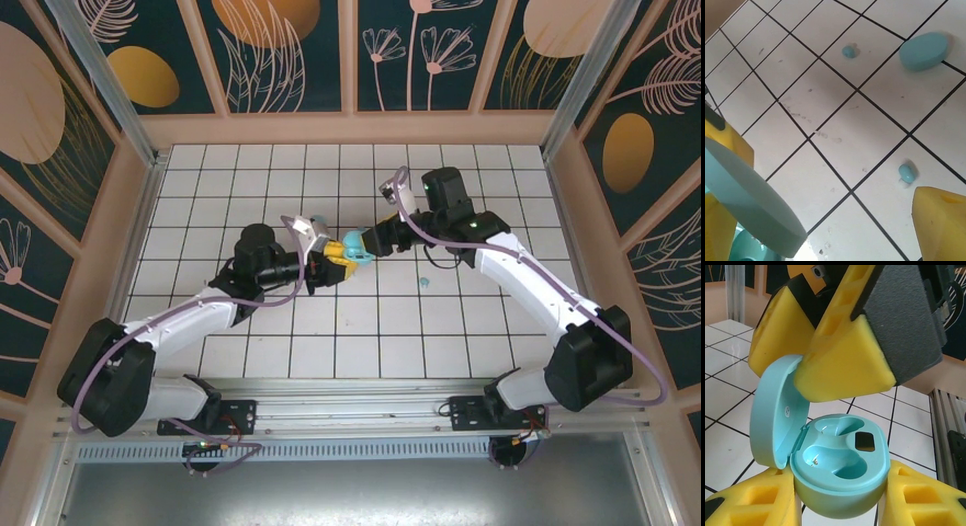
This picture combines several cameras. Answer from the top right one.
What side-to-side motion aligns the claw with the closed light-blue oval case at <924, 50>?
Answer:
13.1 centimeters right.
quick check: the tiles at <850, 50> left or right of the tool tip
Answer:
Right.
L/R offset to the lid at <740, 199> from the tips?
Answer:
2.4 centimeters left.
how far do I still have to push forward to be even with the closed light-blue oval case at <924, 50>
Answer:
About 25.7 centimeters.
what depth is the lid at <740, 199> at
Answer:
About 7.3 centimeters.
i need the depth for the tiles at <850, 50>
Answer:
About 39.9 centimeters.
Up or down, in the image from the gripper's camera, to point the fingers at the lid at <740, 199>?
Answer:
Up.
